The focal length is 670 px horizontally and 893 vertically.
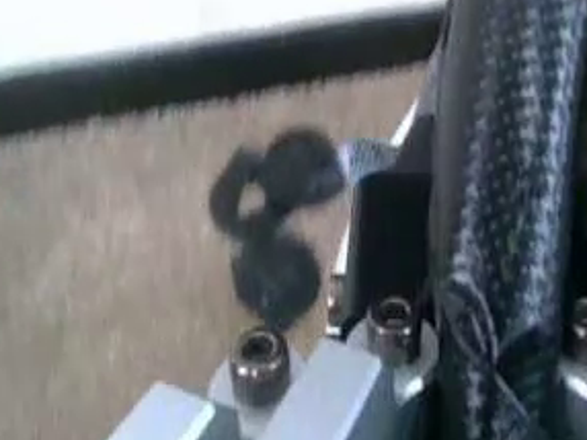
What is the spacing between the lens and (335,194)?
1.816 feet

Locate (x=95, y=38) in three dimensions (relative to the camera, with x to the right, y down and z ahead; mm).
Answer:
(-144, -102, 514)

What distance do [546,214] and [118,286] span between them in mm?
458

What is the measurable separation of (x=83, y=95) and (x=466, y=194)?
498mm

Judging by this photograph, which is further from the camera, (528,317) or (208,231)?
(208,231)

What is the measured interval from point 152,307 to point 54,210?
0.099 m

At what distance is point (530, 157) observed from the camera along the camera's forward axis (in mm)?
88

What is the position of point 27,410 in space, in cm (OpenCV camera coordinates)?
(-17.3, 9.3, 47.7)

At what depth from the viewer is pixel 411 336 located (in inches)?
3.78

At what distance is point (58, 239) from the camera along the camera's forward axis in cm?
52.8

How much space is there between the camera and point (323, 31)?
563mm

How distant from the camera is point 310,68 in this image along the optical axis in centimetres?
58.3

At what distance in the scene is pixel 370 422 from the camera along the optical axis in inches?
3.24

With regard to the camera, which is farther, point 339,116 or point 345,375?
point 339,116

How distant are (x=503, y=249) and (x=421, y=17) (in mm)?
513

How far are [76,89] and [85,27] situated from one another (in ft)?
0.159

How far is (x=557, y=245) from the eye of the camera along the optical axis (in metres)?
0.088

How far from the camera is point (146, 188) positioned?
548mm

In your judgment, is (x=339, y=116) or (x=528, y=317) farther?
(x=339, y=116)

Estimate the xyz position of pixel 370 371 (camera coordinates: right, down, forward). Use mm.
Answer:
(10, 14, 83)

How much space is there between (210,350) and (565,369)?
1.379 feet
